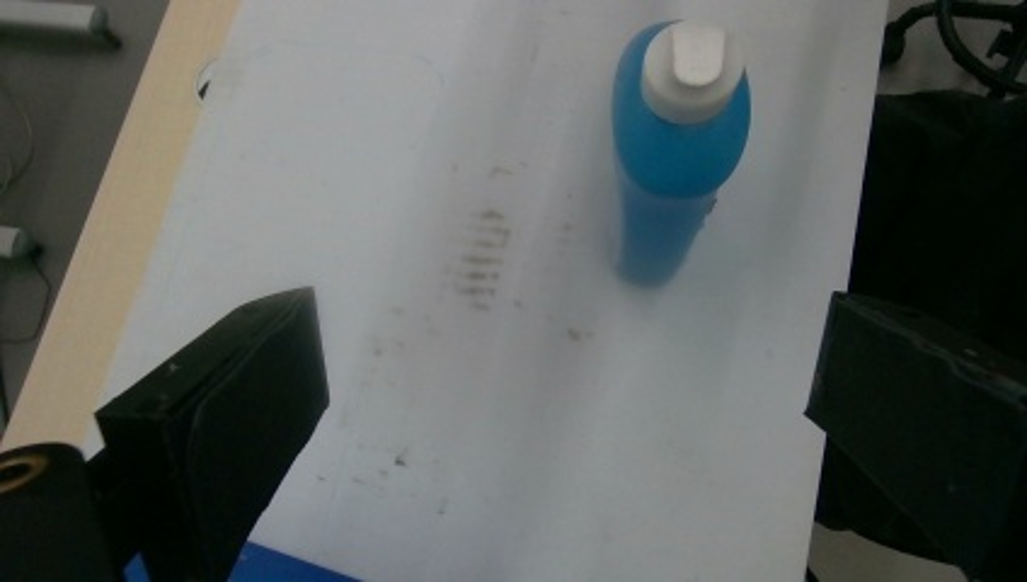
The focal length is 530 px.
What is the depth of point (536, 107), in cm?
38.7
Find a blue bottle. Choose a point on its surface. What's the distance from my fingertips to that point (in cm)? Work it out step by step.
Where the fingertips would meet: pixel (558, 326), depth ~ 11.4 cm
Blue bottle: pixel (679, 83), depth ~ 16.8 cm
Ahead = object depth - fingertip depth = 16.8 - 11.4 = 5.4 cm
Right of the fingertips ~ 4.3 cm
Down from the fingertips ~ -7.4 cm
Distance = sqrt(ahead**2 + right**2 + down**2) = sqrt(5.4**2 + 4.3**2 + (-7.4)**2) = 10.1 cm
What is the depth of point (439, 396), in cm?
35.7
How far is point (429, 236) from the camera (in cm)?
38.0
